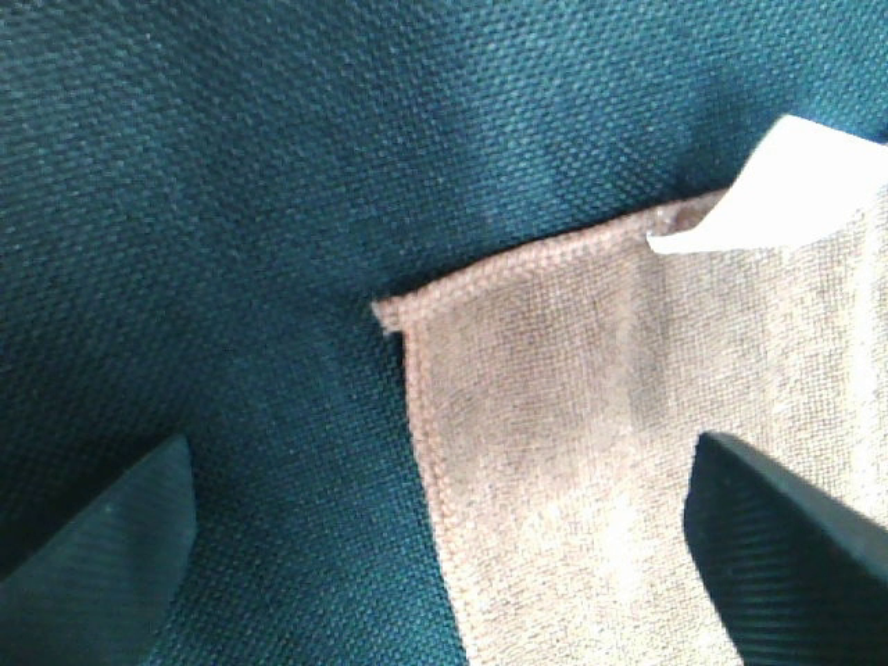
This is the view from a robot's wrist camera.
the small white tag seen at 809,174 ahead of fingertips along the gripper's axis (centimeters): 1.7
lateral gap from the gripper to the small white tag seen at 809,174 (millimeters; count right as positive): +64
